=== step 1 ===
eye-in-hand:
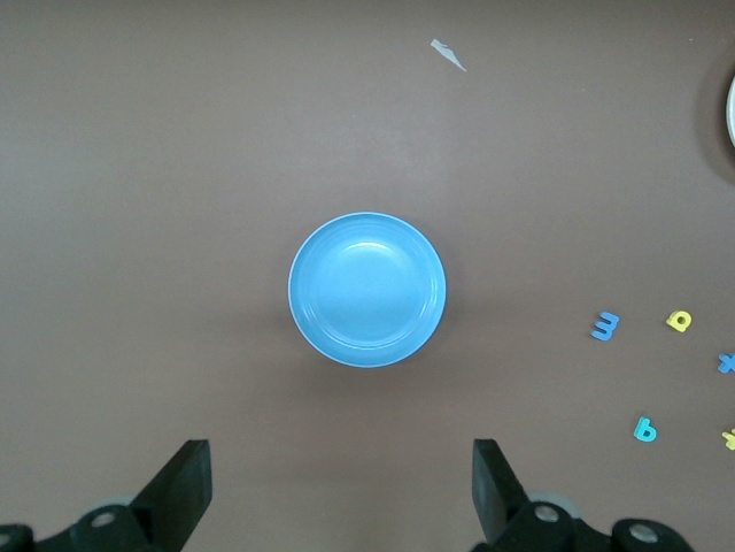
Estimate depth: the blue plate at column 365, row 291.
57.9 cm
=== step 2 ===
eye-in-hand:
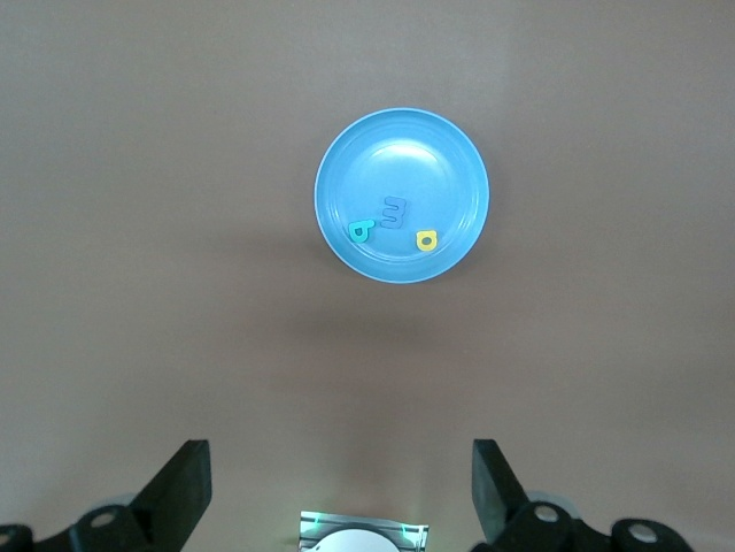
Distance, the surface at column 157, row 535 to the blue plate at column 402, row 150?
45.7 cm
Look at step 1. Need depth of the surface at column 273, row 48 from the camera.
54.2 cm
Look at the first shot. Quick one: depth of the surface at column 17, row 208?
57.2 cm
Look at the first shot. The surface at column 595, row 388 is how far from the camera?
60.0 cm
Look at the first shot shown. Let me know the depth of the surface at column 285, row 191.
56.6 cm
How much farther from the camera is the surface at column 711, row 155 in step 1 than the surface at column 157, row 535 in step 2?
44.2 cm
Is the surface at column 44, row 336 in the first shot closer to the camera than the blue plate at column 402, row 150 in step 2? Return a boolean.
False
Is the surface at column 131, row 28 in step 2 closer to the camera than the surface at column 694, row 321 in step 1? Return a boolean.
True
